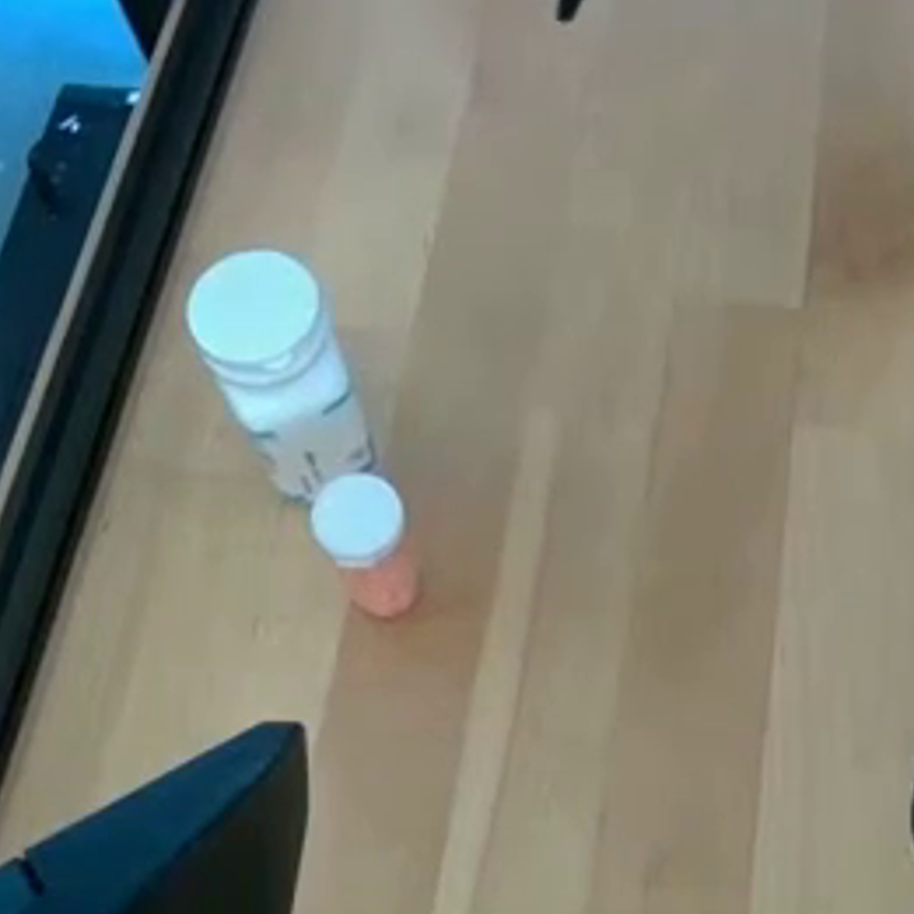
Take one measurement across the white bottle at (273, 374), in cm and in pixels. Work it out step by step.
Real span ~ 3.5 cm
Opposite edges: (226, 398), (333, 345)
Span in pixels = sqrt((333 - 226)**2 + (398 - 345)**2) = 119 px
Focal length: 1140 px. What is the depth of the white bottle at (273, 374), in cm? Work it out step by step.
Depth = focal length * real span / span in pixels = 1140 * 3.5 / 119 = 33.5 cm
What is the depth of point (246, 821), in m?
0.09
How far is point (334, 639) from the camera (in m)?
0.38
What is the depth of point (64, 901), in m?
0.07
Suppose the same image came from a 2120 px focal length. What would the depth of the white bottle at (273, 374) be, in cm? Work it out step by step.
Depth = focal length * real span / span in pixels = 2120 * 3.5 / 119 = 62.4 cm
